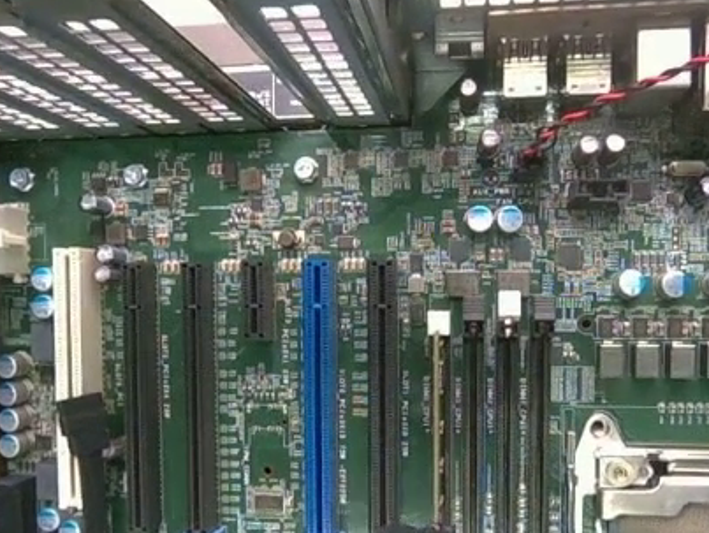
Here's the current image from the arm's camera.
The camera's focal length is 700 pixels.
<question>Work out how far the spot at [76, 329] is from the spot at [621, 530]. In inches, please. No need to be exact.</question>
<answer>7</answer>
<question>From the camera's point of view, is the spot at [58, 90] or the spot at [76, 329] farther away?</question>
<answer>spot at [76, 329]</answer>
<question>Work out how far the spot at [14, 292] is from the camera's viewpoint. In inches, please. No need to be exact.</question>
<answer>10</answer>
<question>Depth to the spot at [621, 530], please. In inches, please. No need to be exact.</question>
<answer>8</answer>
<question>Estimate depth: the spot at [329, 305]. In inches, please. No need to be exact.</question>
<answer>9</answer>
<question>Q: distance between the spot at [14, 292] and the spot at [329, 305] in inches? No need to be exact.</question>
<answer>4</answer>
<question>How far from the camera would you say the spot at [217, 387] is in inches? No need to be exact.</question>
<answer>9</answer>
